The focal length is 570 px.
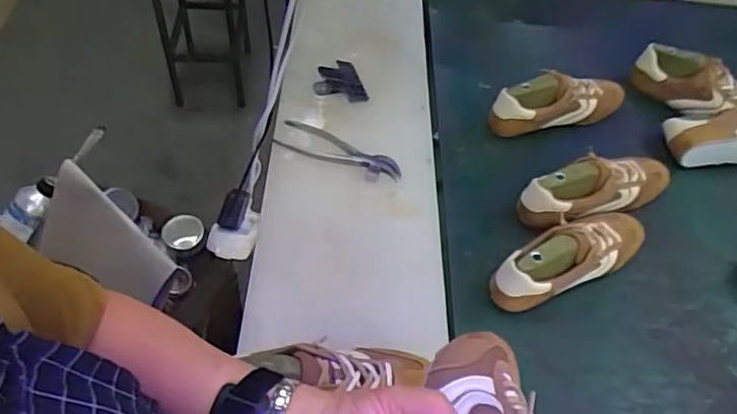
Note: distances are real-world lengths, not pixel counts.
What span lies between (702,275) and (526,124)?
13.75 inches

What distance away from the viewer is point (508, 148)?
954 millimetres

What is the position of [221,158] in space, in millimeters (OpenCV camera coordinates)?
(-517, -170, 2022)

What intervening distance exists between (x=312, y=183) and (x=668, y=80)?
2.218 feet

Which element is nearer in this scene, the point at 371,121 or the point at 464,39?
the point at 371,121

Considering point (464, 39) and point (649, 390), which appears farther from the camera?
point (464, 39)

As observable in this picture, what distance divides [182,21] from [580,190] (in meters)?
1.896

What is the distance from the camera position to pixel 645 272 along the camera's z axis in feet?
2.685

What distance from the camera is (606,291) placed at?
793 millimetres

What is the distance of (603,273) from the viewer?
30.98 inches

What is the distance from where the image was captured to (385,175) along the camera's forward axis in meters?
0.830

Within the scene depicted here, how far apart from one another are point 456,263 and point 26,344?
2.039 ft

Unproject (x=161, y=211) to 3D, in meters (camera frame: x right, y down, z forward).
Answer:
(-0.469, 0.010, 1.303)

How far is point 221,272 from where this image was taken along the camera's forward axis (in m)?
1.266

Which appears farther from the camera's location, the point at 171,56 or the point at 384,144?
the point at 171,56

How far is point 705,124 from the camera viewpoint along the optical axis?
3.045 feet

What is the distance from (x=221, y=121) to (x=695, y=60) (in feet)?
5.113

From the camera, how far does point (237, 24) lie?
87.40 inches

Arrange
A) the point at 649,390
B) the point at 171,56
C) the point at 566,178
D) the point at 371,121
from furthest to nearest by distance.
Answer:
1. the point at 171,56
2. the point at 371,121
3. the point at 566,178
4. the point at 649,390

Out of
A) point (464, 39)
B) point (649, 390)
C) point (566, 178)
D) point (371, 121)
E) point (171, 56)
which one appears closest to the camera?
point (649, 390)

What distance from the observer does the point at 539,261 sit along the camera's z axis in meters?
0.719

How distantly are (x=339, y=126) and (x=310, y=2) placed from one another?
1.392ft

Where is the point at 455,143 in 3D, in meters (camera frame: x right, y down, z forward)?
(0.143, -0.104, 0.945)
